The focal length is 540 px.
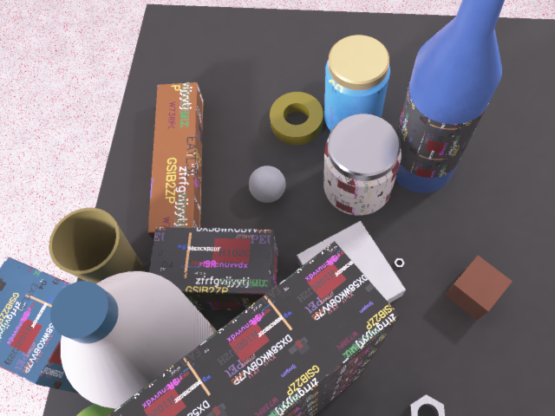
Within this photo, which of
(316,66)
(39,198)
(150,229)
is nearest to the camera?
(150,229)

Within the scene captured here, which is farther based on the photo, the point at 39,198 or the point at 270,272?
the point at 39,198

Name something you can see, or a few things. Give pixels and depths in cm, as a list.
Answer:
- bottle (124, 334): 30.3 cm
- cube (478, 288): 54.1 cm
- ball (267, 184): 60.4 cm
- box (177, 158): 62.6 cm

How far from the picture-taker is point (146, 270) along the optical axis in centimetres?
61.6

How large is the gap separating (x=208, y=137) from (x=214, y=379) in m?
0.438

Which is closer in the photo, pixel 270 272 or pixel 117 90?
pixel 270 272

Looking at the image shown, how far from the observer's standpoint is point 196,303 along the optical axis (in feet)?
1.872

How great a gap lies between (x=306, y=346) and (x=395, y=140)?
0.313 metres

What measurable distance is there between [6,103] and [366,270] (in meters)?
1.576

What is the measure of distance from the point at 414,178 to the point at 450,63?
18.5cm

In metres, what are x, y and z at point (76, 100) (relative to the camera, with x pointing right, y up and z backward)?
(-0.641, 0.345, -1.741)

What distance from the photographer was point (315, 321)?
0.294 meters

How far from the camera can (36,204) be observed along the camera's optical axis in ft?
5.251

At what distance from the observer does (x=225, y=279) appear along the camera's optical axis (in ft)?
1.735

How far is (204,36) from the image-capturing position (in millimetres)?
747

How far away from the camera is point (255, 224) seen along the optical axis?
630 mm

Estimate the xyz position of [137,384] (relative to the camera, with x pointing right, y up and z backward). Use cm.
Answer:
(-8.3, -10.5, -32.4)

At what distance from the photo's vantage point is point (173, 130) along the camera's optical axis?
2.104 feet
